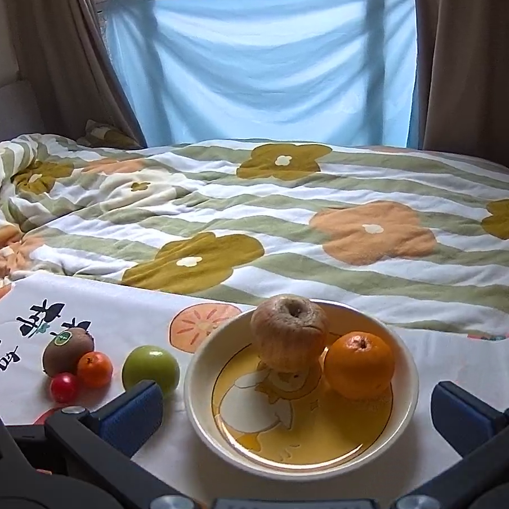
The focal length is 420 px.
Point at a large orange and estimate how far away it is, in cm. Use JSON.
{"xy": [358, 365], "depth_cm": 33.5}
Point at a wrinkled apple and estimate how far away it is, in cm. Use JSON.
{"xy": [288, 334], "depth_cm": 34.9}
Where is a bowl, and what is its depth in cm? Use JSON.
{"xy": [403, 384], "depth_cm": 34.4}
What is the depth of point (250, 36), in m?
1.425
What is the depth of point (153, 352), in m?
0.362
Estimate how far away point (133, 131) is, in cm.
171.5
